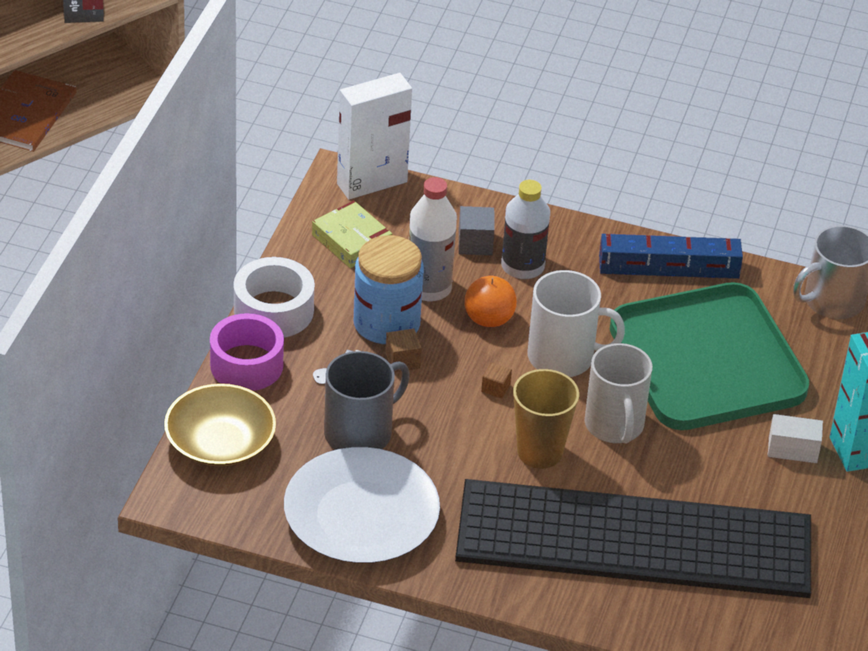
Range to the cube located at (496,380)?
3.61 metres
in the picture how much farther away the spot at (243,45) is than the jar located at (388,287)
1.69 metres
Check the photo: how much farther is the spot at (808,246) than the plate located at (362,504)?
1.49 metres
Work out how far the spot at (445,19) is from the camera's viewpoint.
5.39 metres
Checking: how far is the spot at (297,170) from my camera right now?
5.05 metres
